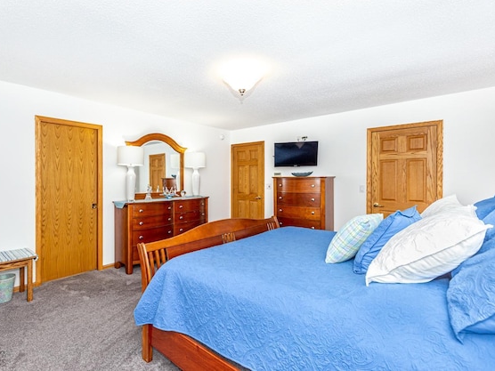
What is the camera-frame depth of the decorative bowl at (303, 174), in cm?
472.3
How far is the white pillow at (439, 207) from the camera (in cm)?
218.8
